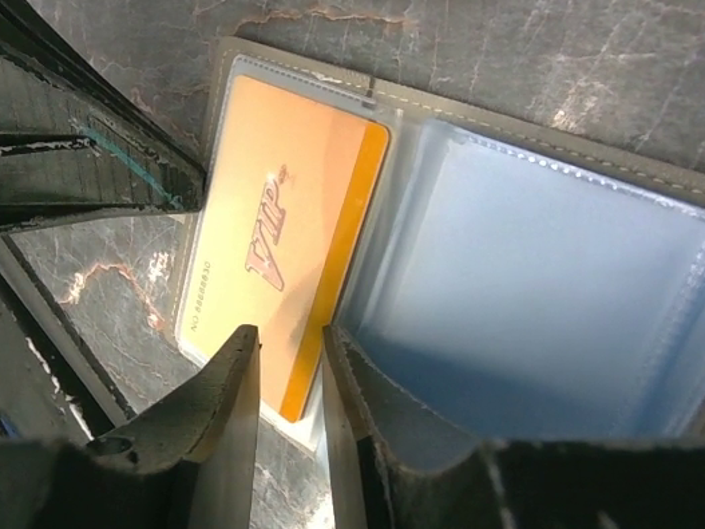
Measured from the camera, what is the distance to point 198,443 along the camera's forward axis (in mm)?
73

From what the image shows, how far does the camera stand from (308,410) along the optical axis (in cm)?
16.1

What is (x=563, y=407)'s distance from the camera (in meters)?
0.120

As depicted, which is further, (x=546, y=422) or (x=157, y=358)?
(x=157, y=358)

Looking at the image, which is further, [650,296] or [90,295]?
[90,295]

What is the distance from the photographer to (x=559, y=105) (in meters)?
0.120

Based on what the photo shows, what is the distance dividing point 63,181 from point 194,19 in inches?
2.67

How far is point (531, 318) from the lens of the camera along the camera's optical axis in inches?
4.81

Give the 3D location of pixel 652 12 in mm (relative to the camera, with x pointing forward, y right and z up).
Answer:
(109, 53, 45)

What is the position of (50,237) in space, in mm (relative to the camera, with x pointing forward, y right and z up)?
(257, -141, 13)

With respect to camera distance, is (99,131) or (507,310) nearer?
(507,310)

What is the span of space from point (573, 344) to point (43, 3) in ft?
0.821

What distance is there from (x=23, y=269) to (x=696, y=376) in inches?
11.48

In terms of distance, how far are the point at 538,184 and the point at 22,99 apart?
0.422 ft

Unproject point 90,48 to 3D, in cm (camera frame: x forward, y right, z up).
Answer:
(22.0, -10.4, 8.6)

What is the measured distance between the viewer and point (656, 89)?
110 mm

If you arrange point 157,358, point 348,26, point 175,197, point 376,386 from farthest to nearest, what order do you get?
point 157,358
point 175,197
point 348,26
point 376,386

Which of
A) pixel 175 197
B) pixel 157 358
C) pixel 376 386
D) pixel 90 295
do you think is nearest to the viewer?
pixel 376 386

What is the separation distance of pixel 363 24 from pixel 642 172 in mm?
74

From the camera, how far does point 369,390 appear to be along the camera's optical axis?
3.87 inches

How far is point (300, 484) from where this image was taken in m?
0.173

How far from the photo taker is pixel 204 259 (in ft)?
0.583

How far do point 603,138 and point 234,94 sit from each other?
98 millimetres
